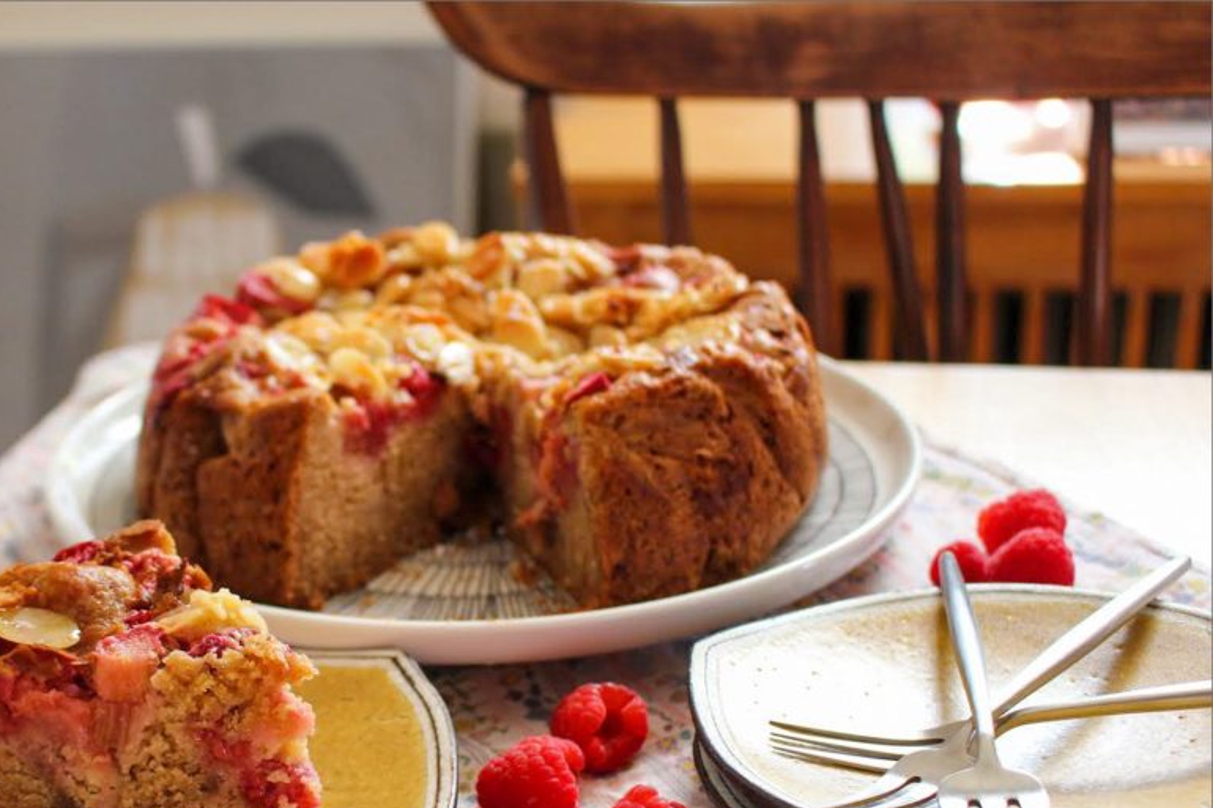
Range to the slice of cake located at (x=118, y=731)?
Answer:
63.3 centimetres
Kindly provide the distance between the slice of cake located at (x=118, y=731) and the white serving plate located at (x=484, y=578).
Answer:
26.0 centimetres
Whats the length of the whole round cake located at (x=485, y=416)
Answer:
22.5 centimetres
